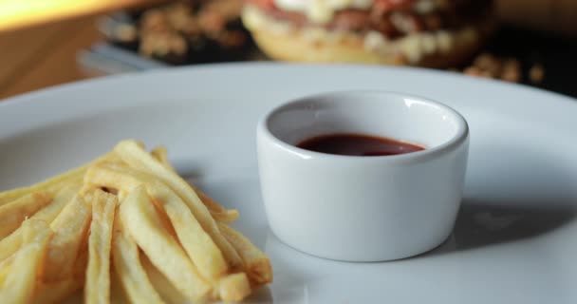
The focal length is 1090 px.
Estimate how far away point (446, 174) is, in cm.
33.1
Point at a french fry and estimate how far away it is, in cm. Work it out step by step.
Location: (176, 218)
Edges: (101, 164), (226, 271)
Apparent span = √((226 − 101)² + (271 − 164)²) = 165 px
Physical span ≈ 4.7 cm
Distance from the camera = focal length × physical span ÷ apparent span = 1090 × 4.7 ÷ 165 = 31.0 cm
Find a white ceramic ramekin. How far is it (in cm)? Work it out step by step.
Location: (362, 182)
Edges: (261, 177), (464, 175)
Apparent span = √((464 − 261)² + (177 − 175)²) = 203 px
Physical span ≈ 6.3 cm
Distance from the camera = focal length × physical span ÷ apparent span = 1090 × 6.3 ÷ 203 = 33.8 cm
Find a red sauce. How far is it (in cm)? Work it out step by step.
Location: (357, 145)
Edges: (298, 143), (423, 148)
Apparent span = √((423 − 298)² + (148 − 143)²) = 125 px
Physical span ≈ 4.2 cm
Distance from the camera = focal length × physical span ÷ apparent span = 1090 × 4.2 ÷ 125 = 36.6 cm
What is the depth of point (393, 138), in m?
0.369
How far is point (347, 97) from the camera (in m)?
0.373
